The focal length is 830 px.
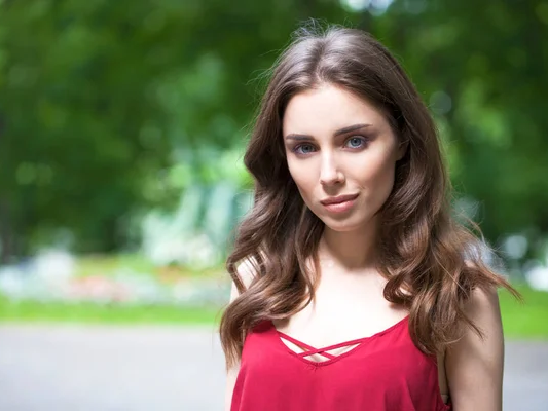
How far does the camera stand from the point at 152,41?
15.6ft

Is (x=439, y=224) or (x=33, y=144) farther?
(x=33, y=144)

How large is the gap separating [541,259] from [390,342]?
7467mm

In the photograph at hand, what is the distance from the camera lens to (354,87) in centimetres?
124

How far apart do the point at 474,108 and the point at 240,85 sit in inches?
123

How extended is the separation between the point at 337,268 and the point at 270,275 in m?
0.11

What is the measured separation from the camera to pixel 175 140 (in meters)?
8.26

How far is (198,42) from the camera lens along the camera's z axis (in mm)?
4692

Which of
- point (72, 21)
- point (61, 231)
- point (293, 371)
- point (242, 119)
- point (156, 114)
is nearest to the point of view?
point (293, 371)

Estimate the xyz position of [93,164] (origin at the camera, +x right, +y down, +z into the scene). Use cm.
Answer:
(-180, -40, 825)

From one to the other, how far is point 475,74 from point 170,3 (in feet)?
6.46

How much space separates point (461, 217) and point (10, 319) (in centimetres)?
551

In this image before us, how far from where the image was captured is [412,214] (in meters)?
1.32

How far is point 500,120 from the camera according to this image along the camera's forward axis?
7.65 meters

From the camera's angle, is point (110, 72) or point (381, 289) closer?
point (381, 289)

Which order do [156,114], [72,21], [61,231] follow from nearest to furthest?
[72,21] → [156,114] → [61,231]

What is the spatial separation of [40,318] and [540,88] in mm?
4057

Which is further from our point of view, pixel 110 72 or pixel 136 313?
pixel 136 313

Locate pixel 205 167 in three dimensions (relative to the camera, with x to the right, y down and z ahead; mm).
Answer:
(-734, -400, 8805)

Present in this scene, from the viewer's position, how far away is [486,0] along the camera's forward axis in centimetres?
437

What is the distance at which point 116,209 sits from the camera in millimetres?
9535

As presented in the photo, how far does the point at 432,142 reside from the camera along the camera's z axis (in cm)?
131

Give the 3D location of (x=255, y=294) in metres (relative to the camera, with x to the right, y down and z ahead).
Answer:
(-0.03, 0.15, 1.38)
